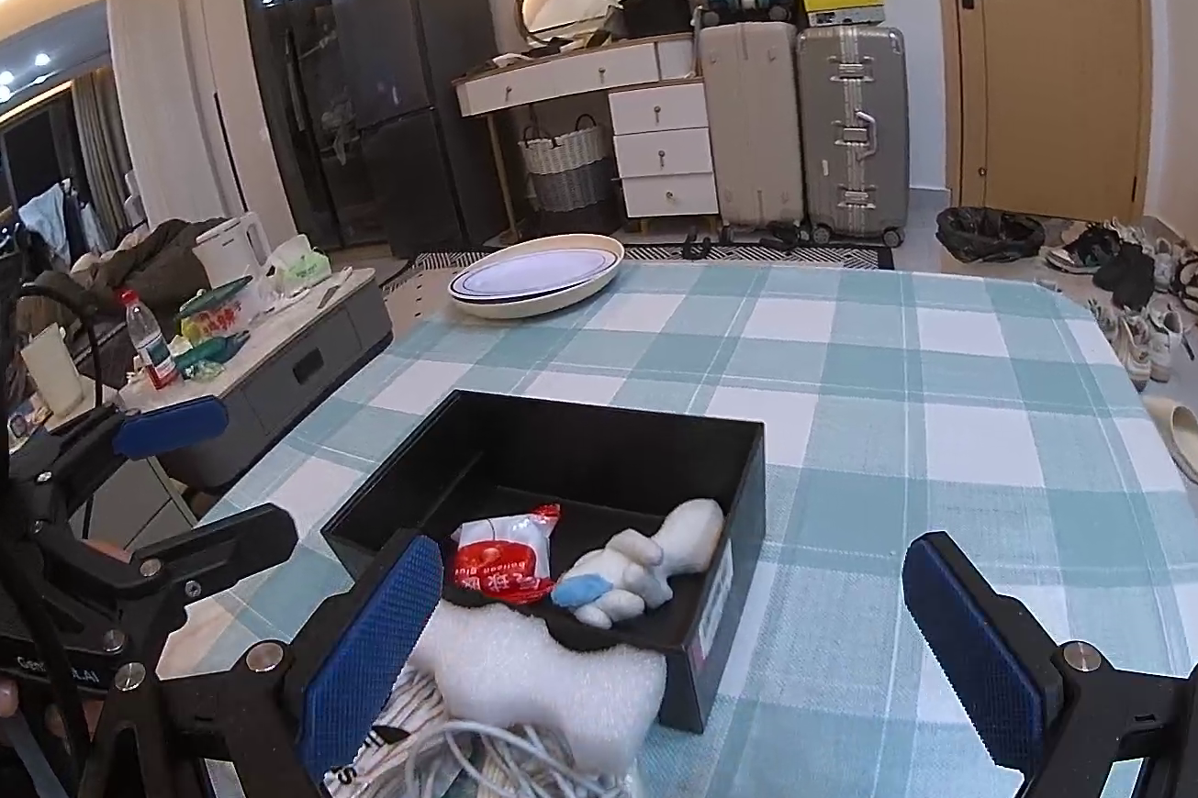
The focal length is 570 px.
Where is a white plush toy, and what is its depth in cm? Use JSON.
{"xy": [612, 584], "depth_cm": 24.1}
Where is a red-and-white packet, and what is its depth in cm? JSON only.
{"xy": [500, 559], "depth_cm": 25.8}
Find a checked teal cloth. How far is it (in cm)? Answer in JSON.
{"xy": [975, 410], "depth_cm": 34.6}
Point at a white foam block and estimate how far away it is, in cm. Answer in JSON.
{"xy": [500, 670], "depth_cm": 15.2}
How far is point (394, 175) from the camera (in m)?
2.149
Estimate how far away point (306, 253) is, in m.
1.078
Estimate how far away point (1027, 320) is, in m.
0.435
